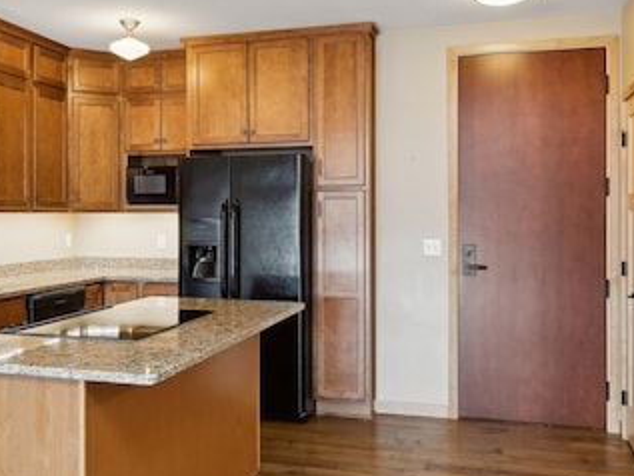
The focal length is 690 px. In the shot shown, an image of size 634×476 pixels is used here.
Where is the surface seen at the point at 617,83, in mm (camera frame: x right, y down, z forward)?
(1779, -926, 4216)

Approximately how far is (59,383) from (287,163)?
2528 mm

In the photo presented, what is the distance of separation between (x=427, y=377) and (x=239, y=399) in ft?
5.48

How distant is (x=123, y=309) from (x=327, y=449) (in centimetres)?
152

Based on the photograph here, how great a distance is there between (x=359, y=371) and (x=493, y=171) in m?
1.52

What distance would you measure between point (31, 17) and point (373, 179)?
2.36 meters

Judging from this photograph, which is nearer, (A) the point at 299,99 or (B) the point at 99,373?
(B) the point at 99,373

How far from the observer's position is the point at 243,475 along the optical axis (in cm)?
329

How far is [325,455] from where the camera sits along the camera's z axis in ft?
12.4

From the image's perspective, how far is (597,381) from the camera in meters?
4.31

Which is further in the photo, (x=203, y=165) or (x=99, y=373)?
(x=203, y=165)

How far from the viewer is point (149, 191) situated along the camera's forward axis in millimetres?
4980

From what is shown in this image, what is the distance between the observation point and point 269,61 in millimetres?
4538

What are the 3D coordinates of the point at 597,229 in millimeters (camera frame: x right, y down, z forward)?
(1682, -57, 4281)

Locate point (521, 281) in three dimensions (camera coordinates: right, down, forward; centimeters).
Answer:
(126, 27, 439)

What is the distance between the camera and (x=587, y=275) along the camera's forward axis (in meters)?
4.30

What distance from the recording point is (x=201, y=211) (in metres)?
4.42

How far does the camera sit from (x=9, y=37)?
426cm

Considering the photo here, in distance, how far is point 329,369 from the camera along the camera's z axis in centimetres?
447

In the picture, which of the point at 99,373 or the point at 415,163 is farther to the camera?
the point at 415,163

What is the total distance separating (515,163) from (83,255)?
3367 mm
